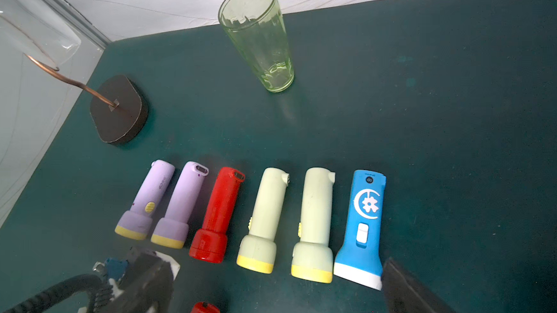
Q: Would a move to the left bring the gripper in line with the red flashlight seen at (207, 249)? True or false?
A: True.
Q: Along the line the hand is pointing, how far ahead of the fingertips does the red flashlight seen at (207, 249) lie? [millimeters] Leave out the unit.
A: 131
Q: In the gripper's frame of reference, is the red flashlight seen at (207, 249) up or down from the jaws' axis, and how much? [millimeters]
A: 140 down
